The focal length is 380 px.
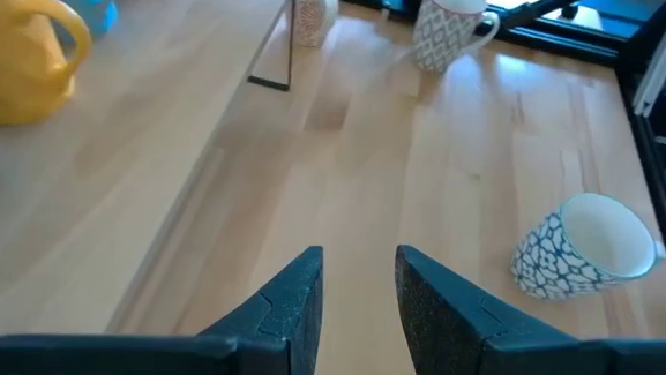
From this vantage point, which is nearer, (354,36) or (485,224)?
(485,224)

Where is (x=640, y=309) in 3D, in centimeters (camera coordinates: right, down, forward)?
(34.1, 13.6, 41.8)

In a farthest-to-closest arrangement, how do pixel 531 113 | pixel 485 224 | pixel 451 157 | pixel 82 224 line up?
pixel 531 113, pixel 451 157, pixel 485 224, pixel 82 224

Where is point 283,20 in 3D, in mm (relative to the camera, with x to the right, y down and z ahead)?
(-81, -273, 610)

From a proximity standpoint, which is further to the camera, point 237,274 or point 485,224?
point 485,224

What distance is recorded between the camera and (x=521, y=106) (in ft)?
1.886

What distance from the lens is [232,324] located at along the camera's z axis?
6.0cm

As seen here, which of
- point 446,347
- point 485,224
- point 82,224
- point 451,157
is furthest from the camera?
point 451,157

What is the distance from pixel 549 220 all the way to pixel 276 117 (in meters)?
0.339

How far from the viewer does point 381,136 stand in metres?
0.503

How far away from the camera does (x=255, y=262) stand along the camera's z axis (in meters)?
0.386

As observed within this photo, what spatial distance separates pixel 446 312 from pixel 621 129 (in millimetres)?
668

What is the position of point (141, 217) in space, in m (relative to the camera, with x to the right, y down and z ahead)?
(-0.125, 0.020, 0.238)

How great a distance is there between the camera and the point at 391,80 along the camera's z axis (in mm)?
569

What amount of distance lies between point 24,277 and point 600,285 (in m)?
0.434

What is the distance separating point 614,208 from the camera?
1.172 ft

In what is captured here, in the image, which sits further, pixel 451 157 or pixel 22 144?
pixel 451 157

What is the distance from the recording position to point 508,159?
51.2 cm

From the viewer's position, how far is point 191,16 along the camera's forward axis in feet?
1.162

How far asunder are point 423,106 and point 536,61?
0.837 ft

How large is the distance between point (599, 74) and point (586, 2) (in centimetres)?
20.5

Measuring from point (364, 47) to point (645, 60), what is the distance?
46.0 cm

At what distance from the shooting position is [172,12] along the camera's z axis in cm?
35.5
